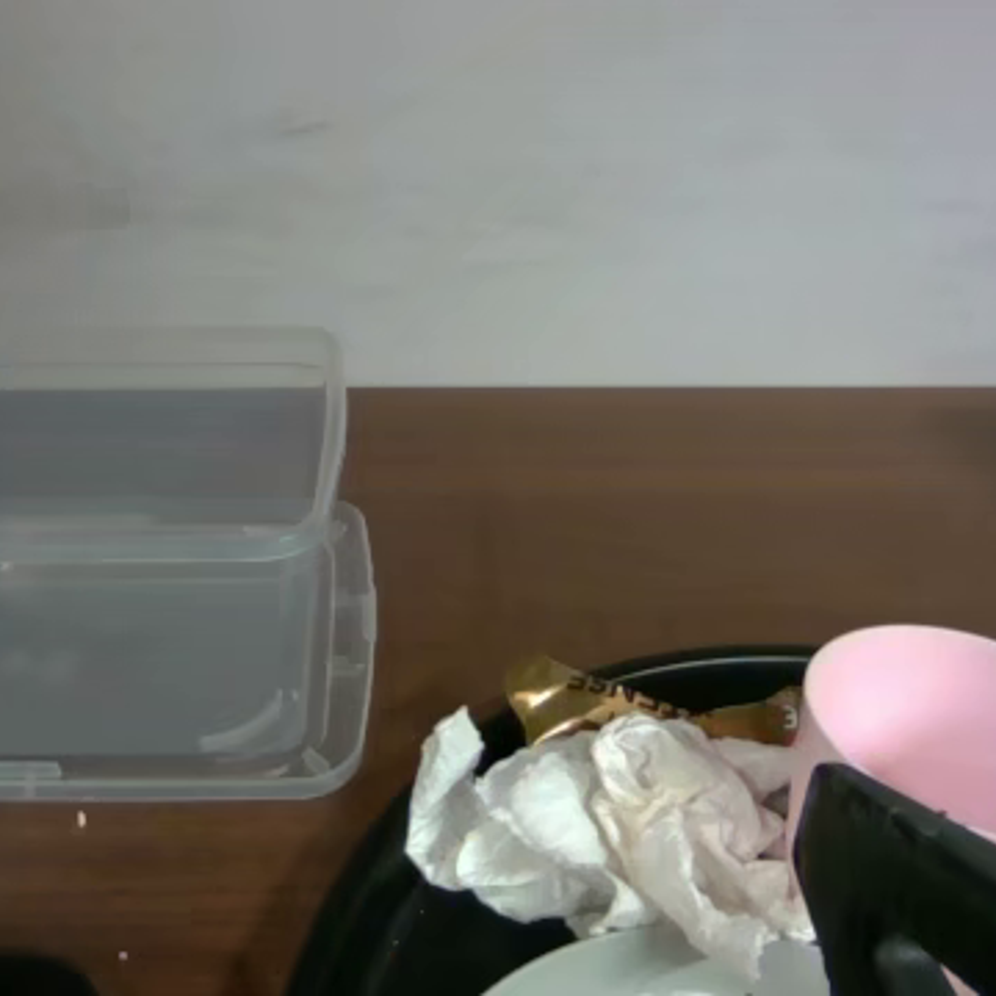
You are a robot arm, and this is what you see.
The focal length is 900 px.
Your fingertips get to the shallow black tray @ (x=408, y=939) if you move the hand 1.1cm to the right, 16.1cm down and 11.0cm forward.
The gap from the gripper tips to the gold wrapper is around 21.3cm.
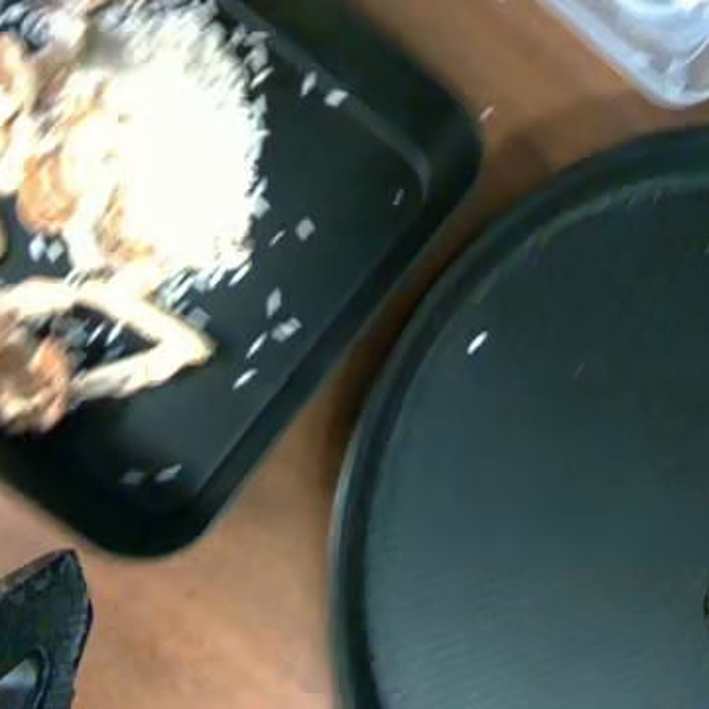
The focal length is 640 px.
Your fingertips get to the black tray @ (x=369, y=160) if you move the hand 1.3cm to the left, 3.1cm up and 18.8cm forward.
